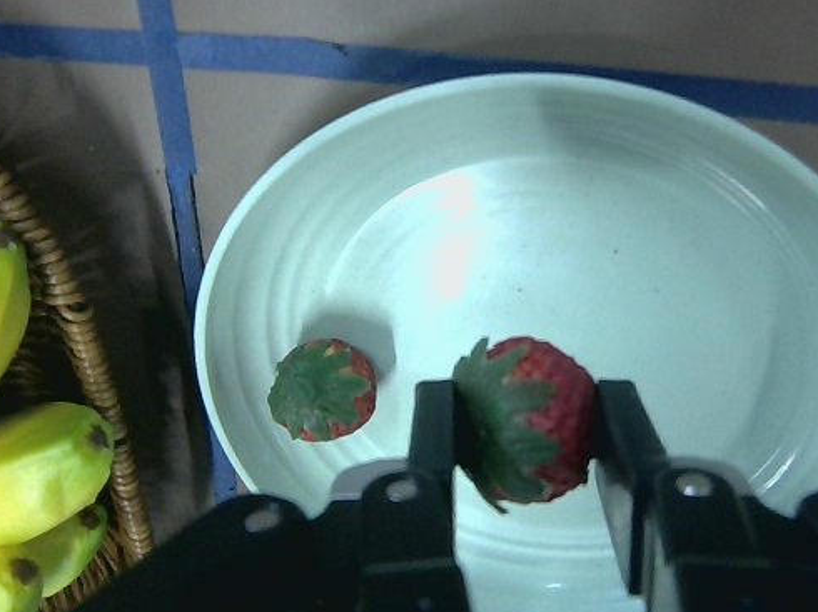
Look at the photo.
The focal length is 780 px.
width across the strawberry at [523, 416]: 2.3 cm
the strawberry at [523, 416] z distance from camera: 13.9 cm
